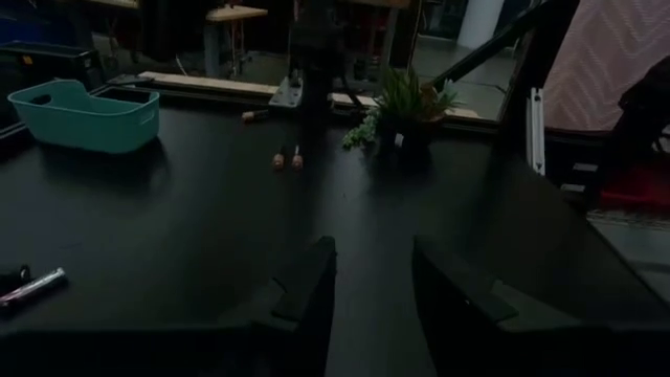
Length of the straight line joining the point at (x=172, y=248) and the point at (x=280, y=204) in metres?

0.120 metres

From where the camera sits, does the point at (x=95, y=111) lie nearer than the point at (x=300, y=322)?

No

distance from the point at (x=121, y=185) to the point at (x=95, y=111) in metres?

0.190 metres

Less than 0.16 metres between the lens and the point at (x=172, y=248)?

No

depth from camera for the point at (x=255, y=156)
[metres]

0.469 metres

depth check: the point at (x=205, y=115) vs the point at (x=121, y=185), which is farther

The point at (x=205, y=115)

